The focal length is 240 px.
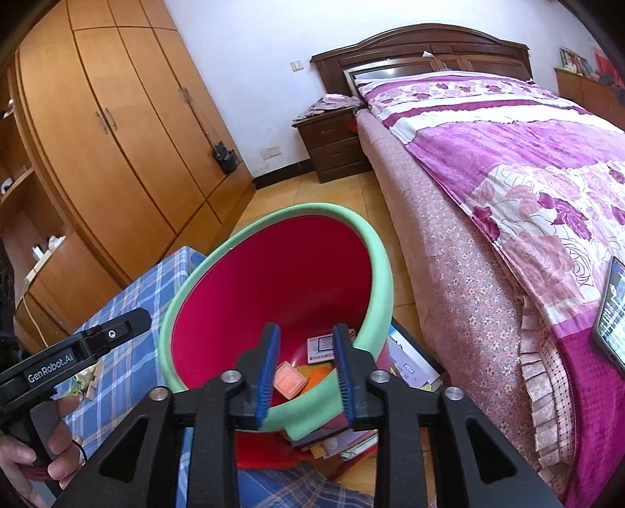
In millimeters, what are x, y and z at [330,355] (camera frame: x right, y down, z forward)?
(30, 171, 386)

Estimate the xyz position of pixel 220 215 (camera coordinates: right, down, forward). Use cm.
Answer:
(-64.9, -28.0, 162.8)

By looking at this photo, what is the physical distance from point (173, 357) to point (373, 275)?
0.206m

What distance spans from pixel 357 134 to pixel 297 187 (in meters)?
0.662

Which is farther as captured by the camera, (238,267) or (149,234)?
(149,234)

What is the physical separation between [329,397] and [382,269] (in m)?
0.099

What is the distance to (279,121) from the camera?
1870mm

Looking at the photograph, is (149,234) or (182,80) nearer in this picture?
(149,234)

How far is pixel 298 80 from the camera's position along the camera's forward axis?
63.77 inches

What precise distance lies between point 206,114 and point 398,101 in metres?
1.426

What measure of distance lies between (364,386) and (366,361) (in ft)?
0.046

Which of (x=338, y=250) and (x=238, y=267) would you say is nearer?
(x=338, y=250)

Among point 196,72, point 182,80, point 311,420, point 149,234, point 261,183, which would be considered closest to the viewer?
point 311,420

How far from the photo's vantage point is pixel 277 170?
2.151 m

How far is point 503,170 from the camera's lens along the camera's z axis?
0.291 meters

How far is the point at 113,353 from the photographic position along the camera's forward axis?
10.71 inches

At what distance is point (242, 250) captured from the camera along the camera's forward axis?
0.318 m

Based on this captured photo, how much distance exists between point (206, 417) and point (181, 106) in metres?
1.888

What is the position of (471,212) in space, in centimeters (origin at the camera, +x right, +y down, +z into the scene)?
(26.3, -7.1, 33.7)

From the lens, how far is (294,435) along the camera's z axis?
0.445 feet

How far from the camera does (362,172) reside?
1.761 metres

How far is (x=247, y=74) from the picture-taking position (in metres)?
1.579

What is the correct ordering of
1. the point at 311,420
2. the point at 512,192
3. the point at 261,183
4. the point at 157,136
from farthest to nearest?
the point at 261,183 → the point at 157,136 → the point at 512,192 → the point at 311,420
